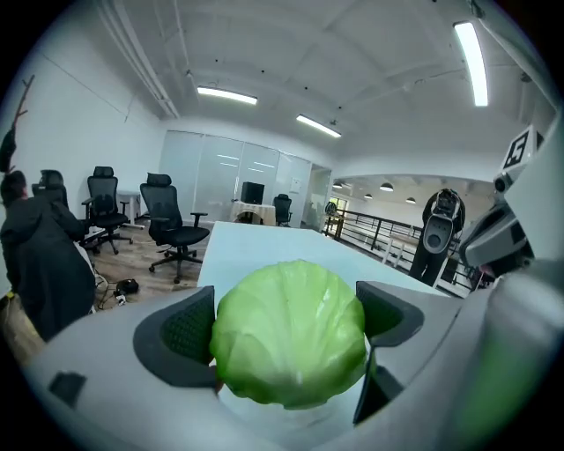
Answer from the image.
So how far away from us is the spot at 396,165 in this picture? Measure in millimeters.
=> 2526 millimeters
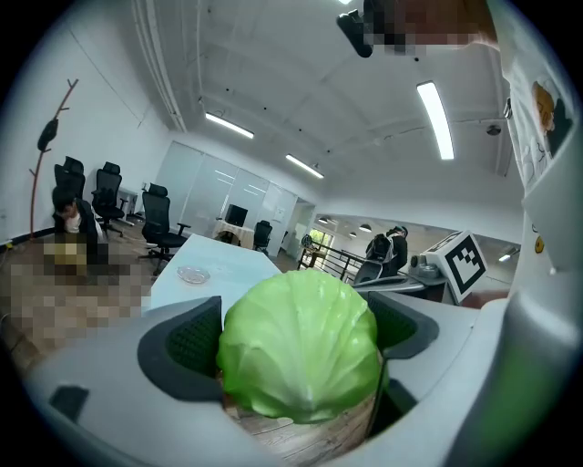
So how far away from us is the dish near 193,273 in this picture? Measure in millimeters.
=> 579 millimeters
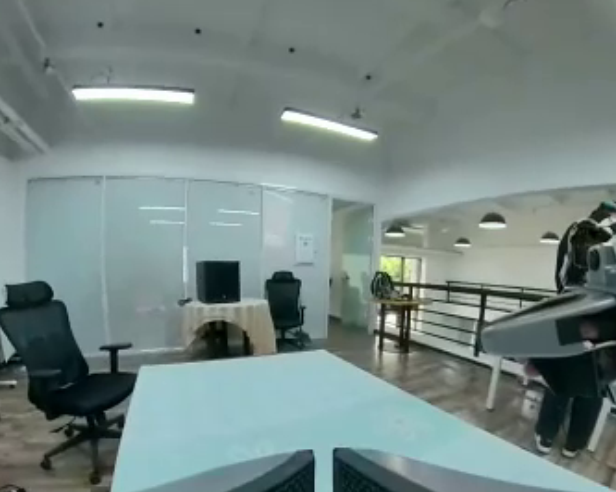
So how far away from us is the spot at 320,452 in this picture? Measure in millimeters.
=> 468 millimeters
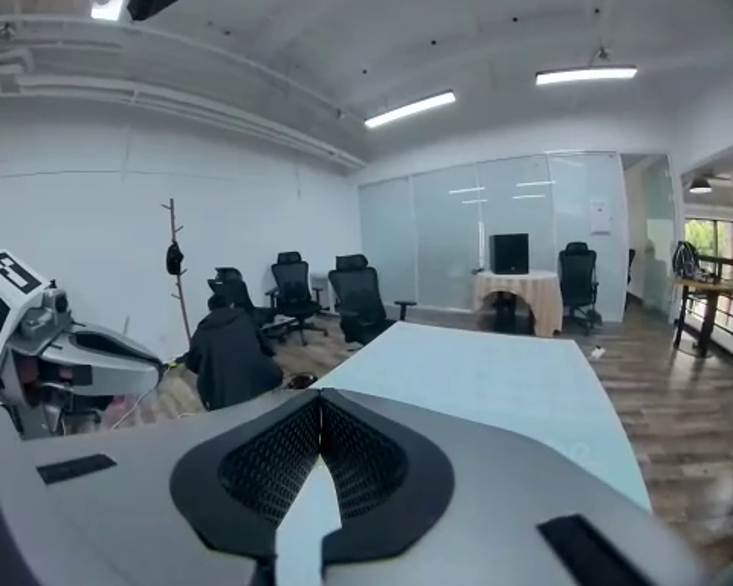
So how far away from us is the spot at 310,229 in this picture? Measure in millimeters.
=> 3500 millimeters
